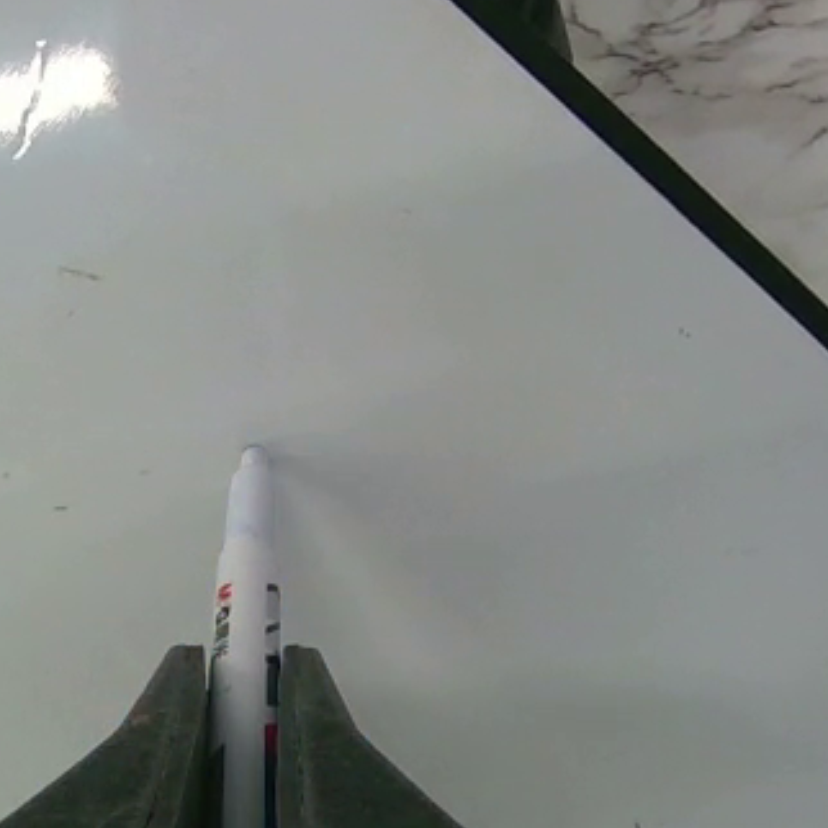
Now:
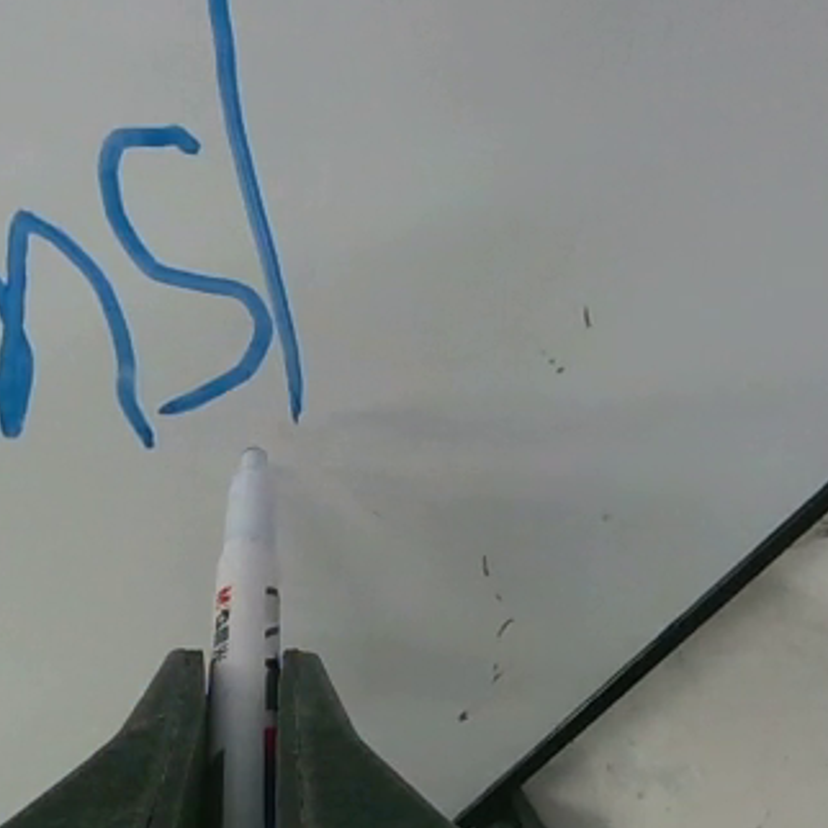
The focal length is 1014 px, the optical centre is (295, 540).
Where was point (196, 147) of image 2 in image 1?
hidden
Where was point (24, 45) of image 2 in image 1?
hidden
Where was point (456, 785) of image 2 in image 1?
out of view
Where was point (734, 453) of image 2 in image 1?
out of view
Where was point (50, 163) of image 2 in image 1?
hidden
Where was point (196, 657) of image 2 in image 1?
on the gripper
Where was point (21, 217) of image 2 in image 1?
hidden
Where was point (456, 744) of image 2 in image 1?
out of view
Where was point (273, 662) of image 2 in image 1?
on the gripper
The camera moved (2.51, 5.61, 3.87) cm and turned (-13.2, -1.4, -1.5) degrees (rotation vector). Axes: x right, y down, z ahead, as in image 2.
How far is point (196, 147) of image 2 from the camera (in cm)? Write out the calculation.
In image 1: hidden, so can't triangulate
Depth by eye ≈ 17.1 cm
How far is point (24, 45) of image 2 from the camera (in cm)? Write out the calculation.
In image 1: hidden, so can't triangulate
Depth by eye ≈ 16.0 cm
